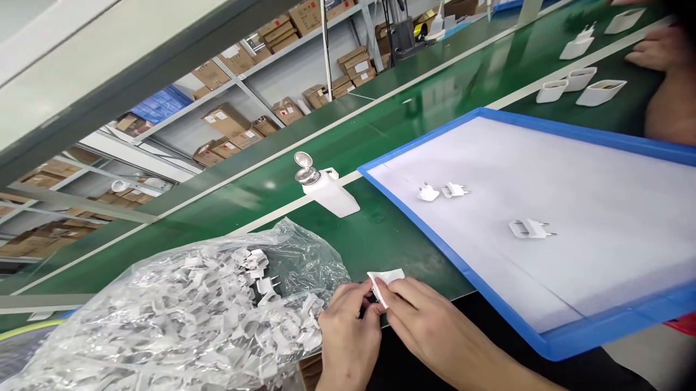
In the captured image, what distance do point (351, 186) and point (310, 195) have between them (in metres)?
0.18

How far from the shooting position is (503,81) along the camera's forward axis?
2.830ft

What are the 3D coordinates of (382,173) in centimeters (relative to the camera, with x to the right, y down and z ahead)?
(9.1, -6.8, 41.6)

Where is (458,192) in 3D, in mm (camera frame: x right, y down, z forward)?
(198, -4, 296)

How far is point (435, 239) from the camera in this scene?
0.25m

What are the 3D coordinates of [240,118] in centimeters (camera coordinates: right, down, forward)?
(-169.3, -161.7, 273.9)

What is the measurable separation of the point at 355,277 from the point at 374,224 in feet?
0.42

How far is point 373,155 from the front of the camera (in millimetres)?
573

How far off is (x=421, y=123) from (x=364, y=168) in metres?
1.53

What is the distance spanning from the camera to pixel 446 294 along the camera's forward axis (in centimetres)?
24.0

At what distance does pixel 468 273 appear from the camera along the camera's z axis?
8.55 inches

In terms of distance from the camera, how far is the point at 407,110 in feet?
4.71

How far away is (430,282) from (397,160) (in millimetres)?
329

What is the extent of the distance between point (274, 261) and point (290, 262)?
47 mm

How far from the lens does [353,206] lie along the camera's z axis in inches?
14.88

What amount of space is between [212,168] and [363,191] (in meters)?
1.30

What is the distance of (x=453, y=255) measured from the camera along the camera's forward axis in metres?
0.23

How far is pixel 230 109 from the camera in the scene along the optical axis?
2633 mm
